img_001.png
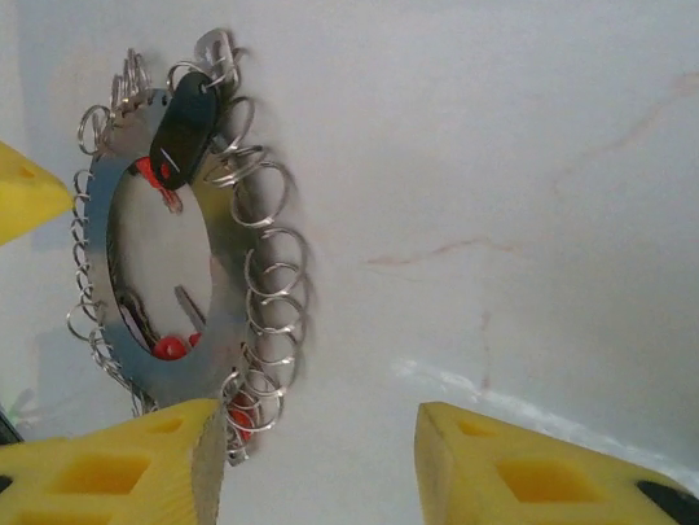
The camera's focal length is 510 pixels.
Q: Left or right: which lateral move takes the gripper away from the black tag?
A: right
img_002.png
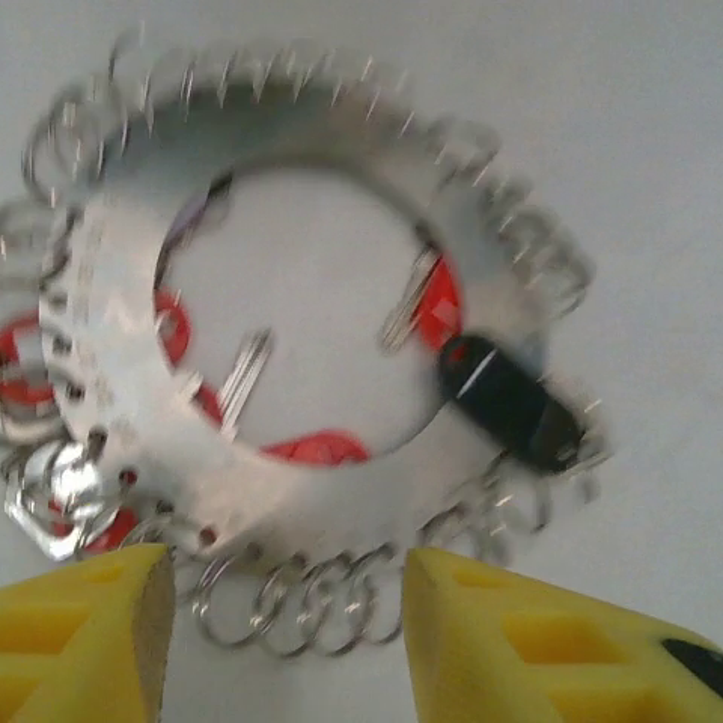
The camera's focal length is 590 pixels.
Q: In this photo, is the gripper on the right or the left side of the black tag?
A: left
